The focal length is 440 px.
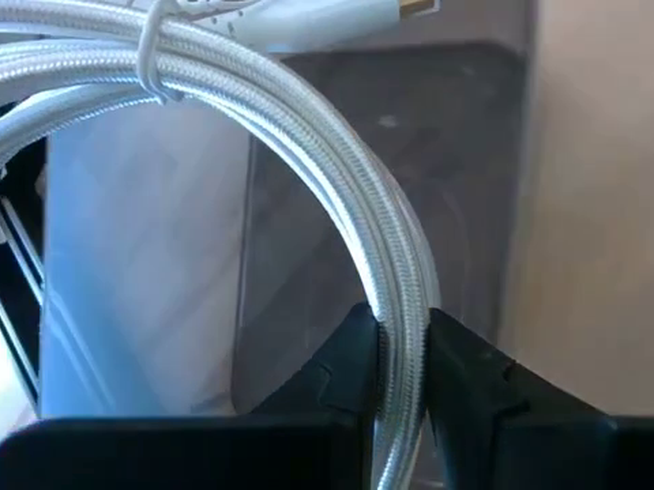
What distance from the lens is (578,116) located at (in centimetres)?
13.5

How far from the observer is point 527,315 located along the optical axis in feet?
0.48

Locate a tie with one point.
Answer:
(147, 56)

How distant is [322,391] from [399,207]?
0.160ft

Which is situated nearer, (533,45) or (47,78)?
(47,78)

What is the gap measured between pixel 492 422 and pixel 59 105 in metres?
0.12

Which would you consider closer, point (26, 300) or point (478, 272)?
point (478, 272)

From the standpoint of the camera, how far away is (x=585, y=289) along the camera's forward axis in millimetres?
135

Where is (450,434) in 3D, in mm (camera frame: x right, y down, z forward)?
(23, 35, 79)

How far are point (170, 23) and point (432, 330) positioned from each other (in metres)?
0.09

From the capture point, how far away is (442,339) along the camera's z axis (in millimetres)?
85

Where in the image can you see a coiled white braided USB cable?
(260, 94)

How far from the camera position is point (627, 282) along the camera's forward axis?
129mm

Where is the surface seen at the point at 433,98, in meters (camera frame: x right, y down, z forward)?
(0.039, -0.054, 0.160)

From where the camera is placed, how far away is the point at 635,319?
0.421 ft

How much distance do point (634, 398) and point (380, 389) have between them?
0.09 meters

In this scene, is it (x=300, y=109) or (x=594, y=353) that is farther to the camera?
(x=594, y=353)

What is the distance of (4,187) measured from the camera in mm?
285

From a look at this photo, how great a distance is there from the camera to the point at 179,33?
103mm
